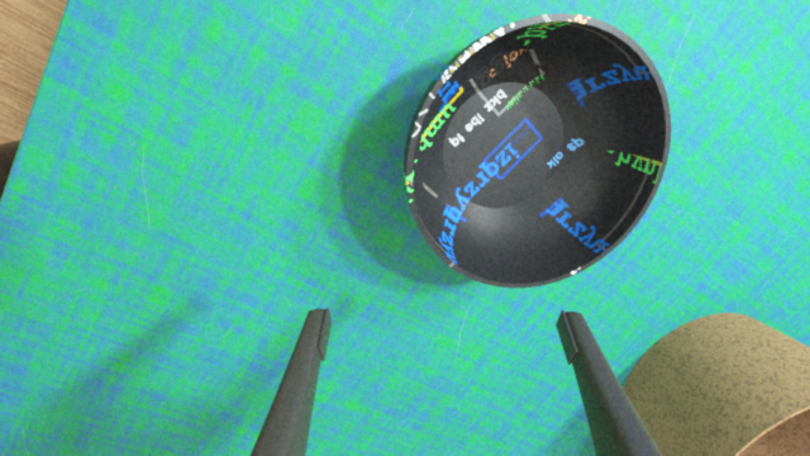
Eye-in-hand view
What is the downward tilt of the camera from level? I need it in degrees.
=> Roughly 66°.
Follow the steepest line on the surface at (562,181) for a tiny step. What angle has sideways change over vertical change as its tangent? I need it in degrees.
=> Roughly 53°.
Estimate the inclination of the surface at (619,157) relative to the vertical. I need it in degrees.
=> Roughly 23°.
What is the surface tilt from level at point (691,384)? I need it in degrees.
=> Roughly 86°.
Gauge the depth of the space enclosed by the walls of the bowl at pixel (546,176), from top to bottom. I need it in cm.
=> Roughly 4.9cm.
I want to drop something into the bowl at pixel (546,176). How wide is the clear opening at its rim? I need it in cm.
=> Roughly 12.5cm.
